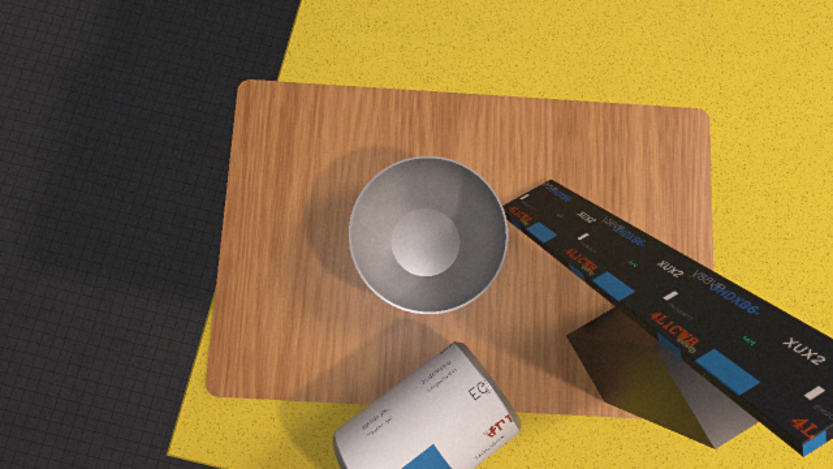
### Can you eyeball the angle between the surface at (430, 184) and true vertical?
About 43 deg.

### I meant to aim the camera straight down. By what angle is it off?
About 9 deg.

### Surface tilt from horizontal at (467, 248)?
About 34 deg.

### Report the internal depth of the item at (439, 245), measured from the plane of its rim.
About 4.6 cm.

